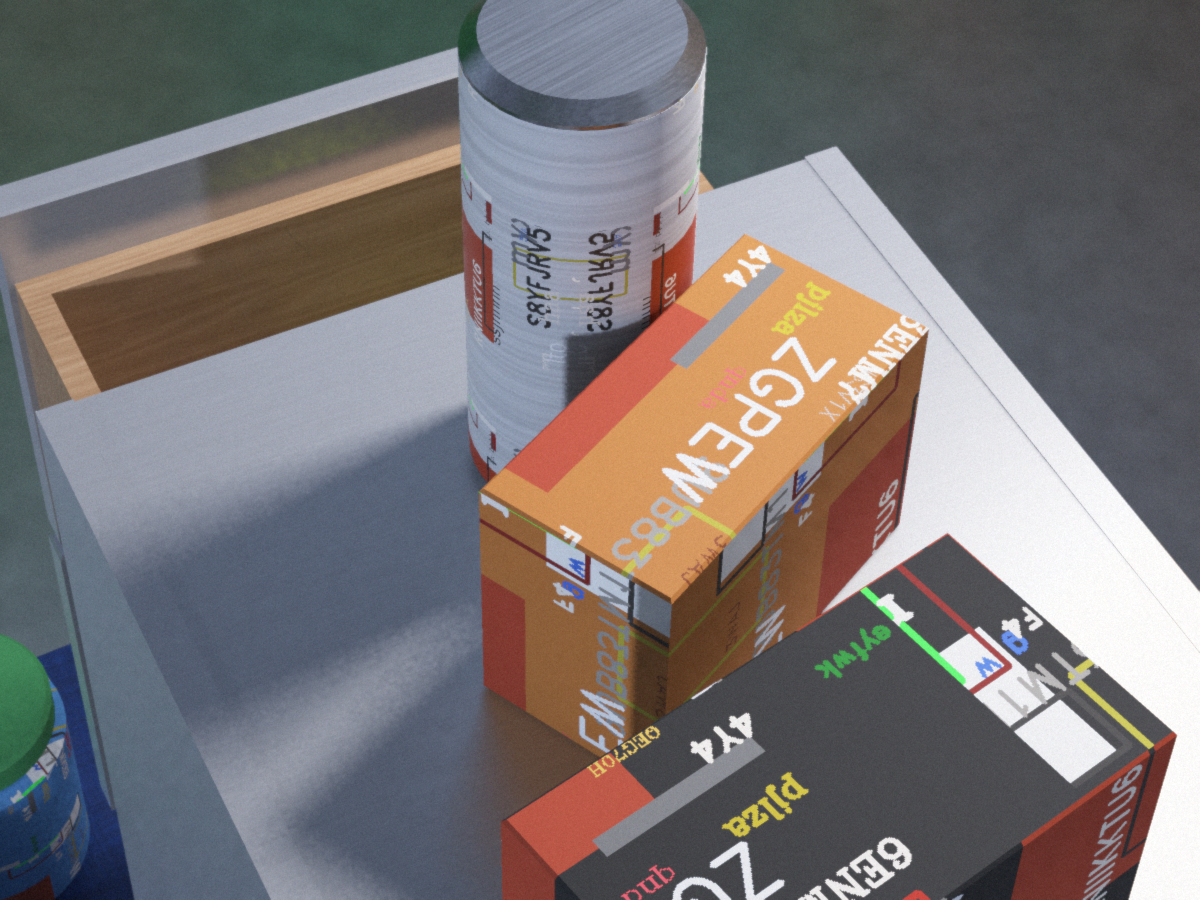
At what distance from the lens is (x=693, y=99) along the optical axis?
0.58 m

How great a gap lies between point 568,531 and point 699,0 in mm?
2463

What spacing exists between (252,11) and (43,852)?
1957 mm

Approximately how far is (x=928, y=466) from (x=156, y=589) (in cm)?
19.1

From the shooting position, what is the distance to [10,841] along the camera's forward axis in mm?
1091

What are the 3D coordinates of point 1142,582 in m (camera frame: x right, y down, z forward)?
(0.130, 0.032, 0.656)

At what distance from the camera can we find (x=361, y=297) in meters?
0.83

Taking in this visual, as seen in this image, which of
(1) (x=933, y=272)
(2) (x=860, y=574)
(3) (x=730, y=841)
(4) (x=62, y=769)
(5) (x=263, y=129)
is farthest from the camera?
(4) (x=62, y=769)

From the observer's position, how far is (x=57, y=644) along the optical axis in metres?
2.38

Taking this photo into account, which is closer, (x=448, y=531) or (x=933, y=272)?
(x=448, y=531)

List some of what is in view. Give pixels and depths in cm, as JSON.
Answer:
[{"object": "box", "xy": [697, 496], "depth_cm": 58.0}]

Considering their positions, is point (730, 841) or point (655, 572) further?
point (655, 572)

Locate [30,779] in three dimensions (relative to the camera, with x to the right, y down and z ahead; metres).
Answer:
(-0.225, 0.130, 1.081)

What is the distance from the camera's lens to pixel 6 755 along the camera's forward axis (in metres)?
1.07

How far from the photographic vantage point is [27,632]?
2.39 m

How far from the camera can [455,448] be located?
26.81 inches

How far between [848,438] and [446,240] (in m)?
0.25

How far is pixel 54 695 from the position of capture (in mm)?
1109
